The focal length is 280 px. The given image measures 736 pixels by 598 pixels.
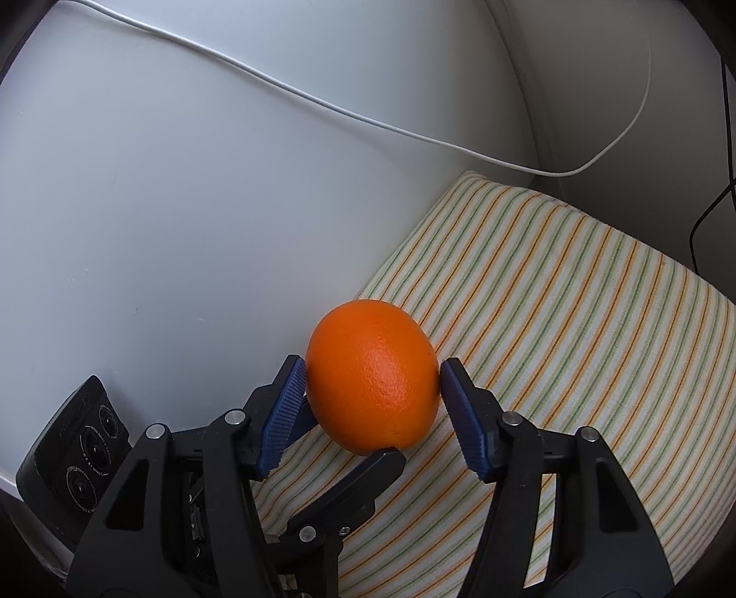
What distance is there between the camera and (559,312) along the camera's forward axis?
0.356ft

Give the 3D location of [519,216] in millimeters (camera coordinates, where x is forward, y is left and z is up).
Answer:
(140, -84, 42)

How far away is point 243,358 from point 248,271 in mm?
56

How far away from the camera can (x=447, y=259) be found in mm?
156

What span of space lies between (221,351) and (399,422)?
110 millimetres

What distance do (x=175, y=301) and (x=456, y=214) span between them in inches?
6.51

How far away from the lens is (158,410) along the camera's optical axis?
5.07 inches

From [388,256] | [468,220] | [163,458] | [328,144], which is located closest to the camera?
[163,458]

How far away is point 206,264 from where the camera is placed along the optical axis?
0.392 feet

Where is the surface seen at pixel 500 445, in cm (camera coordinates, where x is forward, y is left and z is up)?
(6.2, -3.5, -4.2)

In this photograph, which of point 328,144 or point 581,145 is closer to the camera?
point 328,144

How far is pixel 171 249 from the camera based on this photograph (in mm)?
105

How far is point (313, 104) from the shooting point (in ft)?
0.372

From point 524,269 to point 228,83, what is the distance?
0.539 feet

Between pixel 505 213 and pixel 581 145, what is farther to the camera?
pixel 581 145

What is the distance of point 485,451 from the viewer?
61mm

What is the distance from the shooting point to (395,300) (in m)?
0.164
